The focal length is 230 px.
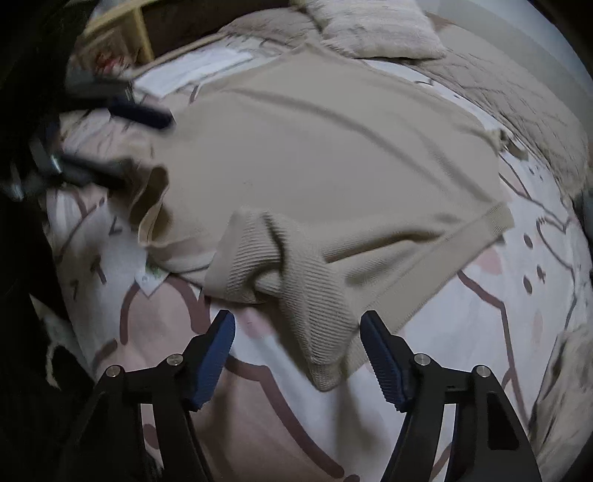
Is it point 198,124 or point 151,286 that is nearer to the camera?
point 151,286

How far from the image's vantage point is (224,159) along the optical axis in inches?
10.00

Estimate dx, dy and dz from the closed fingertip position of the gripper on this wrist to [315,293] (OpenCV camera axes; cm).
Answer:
(0.8, -1.3, 0.5)

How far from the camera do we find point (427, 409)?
1.95 inches

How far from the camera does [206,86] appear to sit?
0.360 m

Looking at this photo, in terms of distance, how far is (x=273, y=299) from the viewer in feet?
0.576

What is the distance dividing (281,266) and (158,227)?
147mm

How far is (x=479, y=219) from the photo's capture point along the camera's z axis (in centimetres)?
22.3

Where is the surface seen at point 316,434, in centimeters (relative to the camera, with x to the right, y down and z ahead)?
(1.3, 13.4, 13.1)

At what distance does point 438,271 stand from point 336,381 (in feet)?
0.453

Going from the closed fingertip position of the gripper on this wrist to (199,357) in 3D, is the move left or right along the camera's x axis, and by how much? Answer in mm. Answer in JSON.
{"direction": "left", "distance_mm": 41}

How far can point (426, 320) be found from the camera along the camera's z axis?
171 millimetres

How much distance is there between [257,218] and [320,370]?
0.369 ft

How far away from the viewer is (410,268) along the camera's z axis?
19.3cm

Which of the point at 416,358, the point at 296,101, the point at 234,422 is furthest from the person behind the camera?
the point at 296,101

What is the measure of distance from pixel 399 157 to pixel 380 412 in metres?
0.286

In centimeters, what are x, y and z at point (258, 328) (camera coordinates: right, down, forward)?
(-3.2, 5.8, 17.0)

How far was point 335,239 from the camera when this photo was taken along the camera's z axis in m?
0.188

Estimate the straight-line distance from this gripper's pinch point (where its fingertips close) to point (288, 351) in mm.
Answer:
50

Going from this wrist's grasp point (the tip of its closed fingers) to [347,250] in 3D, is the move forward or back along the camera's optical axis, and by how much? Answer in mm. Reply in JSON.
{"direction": "forward", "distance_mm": 54}

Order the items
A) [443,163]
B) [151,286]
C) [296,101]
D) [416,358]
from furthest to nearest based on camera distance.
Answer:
[296,101] → [443,163] → [151,286] → [416,358]

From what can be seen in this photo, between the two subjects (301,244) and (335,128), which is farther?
(335,128)

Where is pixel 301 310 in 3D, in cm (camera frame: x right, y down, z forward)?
(0.1, 3.4, 13.5)

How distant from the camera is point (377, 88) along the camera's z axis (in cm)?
36.0

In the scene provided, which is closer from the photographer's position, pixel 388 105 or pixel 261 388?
pixel 261 388

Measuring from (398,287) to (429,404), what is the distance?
14.3 cm

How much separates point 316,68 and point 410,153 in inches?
13.51
